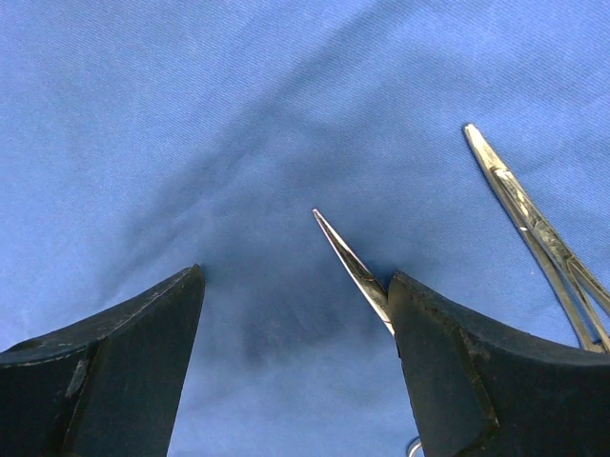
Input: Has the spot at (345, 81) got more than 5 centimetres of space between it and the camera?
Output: Yes.
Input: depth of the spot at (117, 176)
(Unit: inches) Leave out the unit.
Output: 5.5
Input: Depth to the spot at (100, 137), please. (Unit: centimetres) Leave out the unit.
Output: 13.3
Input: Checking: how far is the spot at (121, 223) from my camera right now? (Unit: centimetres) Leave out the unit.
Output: 14.7
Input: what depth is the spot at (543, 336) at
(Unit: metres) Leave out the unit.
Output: 0.152
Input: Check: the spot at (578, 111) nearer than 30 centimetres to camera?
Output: Yes.
